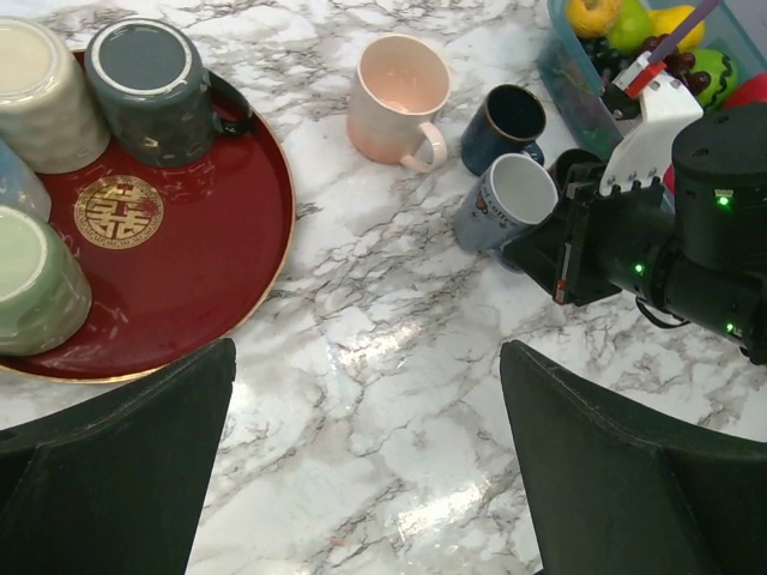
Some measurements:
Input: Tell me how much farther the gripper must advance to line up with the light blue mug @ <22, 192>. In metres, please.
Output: 0.202 metres.
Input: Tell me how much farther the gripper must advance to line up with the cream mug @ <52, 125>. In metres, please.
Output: 0.246 metres.
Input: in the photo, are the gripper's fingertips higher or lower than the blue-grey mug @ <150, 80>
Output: Lower.
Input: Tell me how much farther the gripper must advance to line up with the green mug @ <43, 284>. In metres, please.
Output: 0.115 metres.
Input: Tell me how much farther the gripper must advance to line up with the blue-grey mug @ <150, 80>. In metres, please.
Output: 0.271 metres.
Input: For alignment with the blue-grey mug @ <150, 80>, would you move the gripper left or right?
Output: Left.
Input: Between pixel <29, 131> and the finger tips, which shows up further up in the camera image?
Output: Pixel <29, 131>.
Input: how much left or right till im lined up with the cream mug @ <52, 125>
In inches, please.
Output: Left by 9.8 inches.
